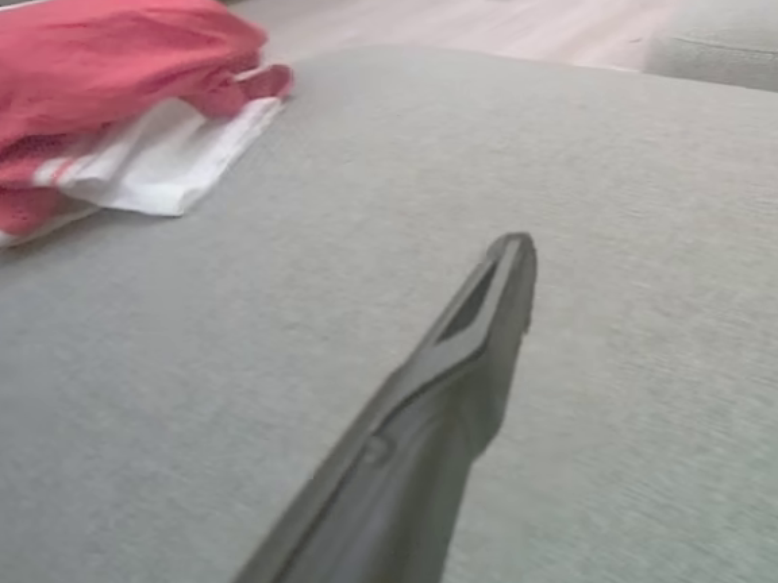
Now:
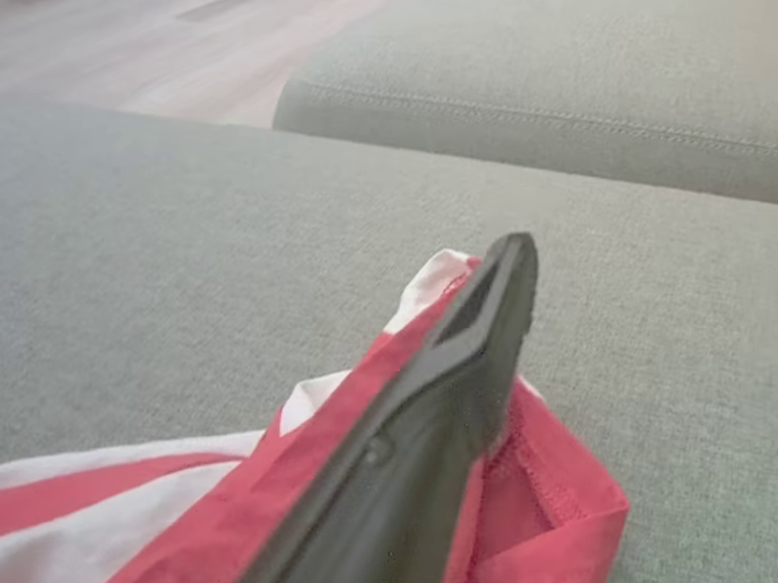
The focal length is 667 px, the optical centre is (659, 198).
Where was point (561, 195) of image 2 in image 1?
out of view
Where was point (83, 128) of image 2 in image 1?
[529, 70]
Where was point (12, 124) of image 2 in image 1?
[468, 66]
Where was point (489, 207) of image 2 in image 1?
out of view
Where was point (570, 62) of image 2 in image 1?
out of view
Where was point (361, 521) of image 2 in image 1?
on the gripper
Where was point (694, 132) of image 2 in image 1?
out of view
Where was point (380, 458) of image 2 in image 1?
on the gripper
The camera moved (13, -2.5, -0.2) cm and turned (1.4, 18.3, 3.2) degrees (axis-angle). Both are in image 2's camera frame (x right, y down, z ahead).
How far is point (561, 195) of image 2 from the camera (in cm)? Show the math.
In image 1: out of view, so can't triangulate
Depth ≈ 37.6 cm
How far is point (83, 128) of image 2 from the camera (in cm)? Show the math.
In image 1: (529, 70)
Lens distortion: too large to triangulate
Depth ≈ 41.1 cm
